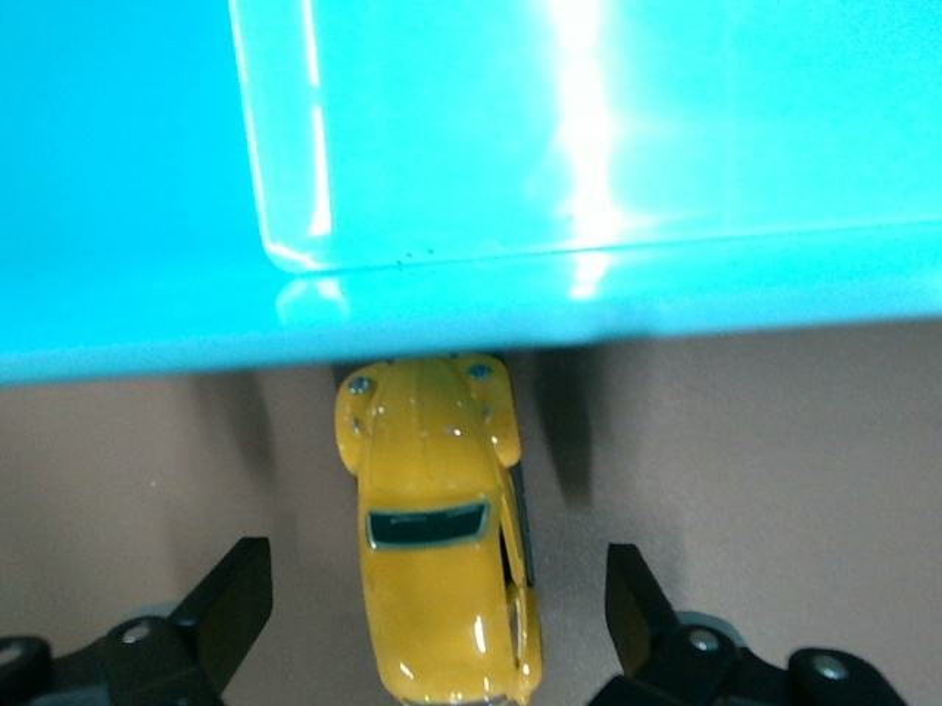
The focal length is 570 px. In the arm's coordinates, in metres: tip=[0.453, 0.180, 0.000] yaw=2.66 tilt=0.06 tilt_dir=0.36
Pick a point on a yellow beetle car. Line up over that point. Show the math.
Yellow beetle car: pixel (427, 425)
Where the gripper would land: (439, 574)
Gap right in the picture: about 0.000 m
Gap up in the picture: about 0.049 m
Picture right, in the arm's axes = (cos(yaw), sin(yaw)) = (cos(2.66), sin(2.66)) = (-0.886, 0.463)
Picture up, in the arm's axes = (-sin(yaw), cos(yaw)) = (-0.463, -0.886)
Move = gap right * picture right + gap up * picture up = 0.000 * (-0.886, 0.463) + 0.049 * (-0.463, -0.886) = (-0.023, -0.043) m
Goal = tip + move = (0.453, 0.180) + (-0.023, -0.043) = (0.430, 0.137) m
Distance to move = sqrt((-0.023)^2 + (-0.043)^2) = 0.049 m
Lined up before the move (within 0.02 m)? 0.049 >= 0.02, so no
